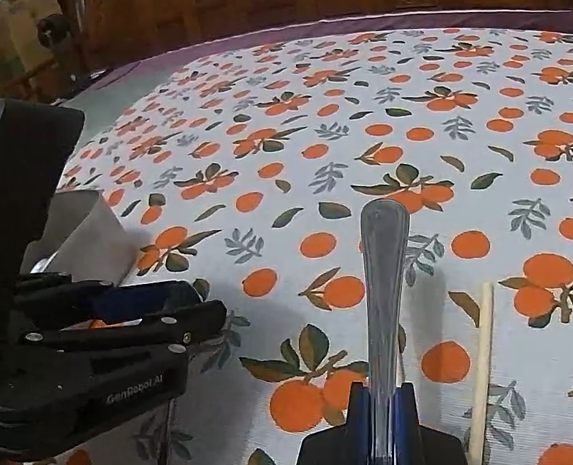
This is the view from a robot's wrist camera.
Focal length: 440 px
From this vantage point, how far off is the metal fork at pixel (382, 280) (millimetres)? Tell me briefly. -> It's 146 millimetres away.
Please tell me the depth of the spot at pixel (338, 393) as seen from the camera. Use millimetres. Tell me briefly. -> I'd say 179 millimetres.
which is deeper the spot at pixel (181, 322) or the spot at pixel (126, 154)
Tell me briefly. -> The farther one is the spot at pixel (126, 154).
Next, the distance between the spot at pixel (181, 322) and the metal fork at pixel (382, 280). Use millimetres. Tell me briefly. -> About 98 millimetres apart.
the spot at pixel (294, 59) or the spot at pixel (502, 302) nearer to camera
Tell me briefly. -> Looks like the spot at pixel (502, 302).
Estimate depth: the spot at pixel (160, 287). Use millimetres. Tell me briefly. -> Around 236 millimetres.
How far into the scene is the spot at pixel (67, 8), counting from the camera (millimetres)? Tell me briefly. -> I'd say 1806 millimetres.
